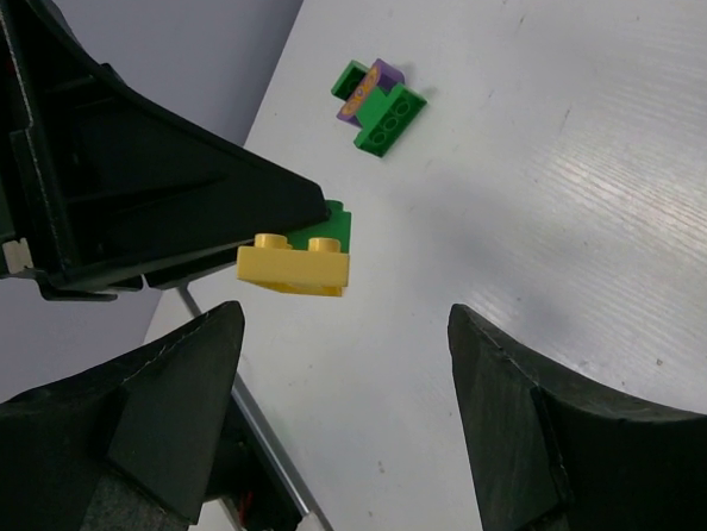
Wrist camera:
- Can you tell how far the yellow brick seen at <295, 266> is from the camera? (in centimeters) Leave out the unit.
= 13
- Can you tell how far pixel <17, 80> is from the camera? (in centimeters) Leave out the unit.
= 15
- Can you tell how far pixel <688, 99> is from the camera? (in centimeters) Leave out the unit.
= 25
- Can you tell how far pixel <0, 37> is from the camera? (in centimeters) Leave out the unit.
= 15
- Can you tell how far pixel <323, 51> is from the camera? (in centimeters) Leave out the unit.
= 50
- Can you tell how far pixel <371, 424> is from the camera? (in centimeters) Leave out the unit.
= 39
